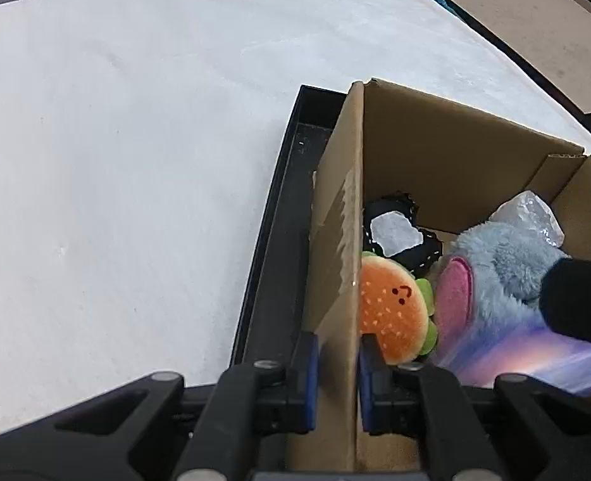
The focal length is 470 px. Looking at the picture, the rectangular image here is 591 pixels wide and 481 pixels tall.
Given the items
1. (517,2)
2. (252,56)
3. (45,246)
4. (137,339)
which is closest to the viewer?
(137,339)

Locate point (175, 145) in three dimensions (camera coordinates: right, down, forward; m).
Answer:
(-0.090, -0.070, 0.339)

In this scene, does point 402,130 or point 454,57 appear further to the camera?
point 454,57

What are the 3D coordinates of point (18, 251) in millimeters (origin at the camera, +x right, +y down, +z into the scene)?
(-173, 8, 257)

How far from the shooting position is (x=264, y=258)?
27.3 cm

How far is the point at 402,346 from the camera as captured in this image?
0.215 m

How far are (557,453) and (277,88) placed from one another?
0.390 m

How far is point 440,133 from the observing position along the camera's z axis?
0.831 feet

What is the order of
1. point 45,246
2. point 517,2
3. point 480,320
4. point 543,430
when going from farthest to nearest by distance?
1. point 517,2
2. point 45,246
3. point 480,320
4. point 543,430

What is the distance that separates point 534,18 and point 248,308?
718 millimetres

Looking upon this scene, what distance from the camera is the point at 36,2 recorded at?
18.08 inches

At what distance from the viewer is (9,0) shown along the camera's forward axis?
1333 mm

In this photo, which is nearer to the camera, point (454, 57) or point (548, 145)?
point (548, 145)

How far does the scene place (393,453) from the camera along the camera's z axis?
193mm

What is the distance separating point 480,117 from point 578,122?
315mm

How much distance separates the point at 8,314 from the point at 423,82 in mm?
421

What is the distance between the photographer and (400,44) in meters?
0.498

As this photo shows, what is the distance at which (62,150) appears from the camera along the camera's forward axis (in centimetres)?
31.7

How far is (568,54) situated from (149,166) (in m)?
0.646

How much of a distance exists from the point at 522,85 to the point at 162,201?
422 mm

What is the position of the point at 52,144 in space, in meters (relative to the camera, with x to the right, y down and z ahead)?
(-0.186, -0.071, 0.320)

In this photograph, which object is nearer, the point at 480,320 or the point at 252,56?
the point at 480,320

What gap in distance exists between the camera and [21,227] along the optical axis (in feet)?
0.881
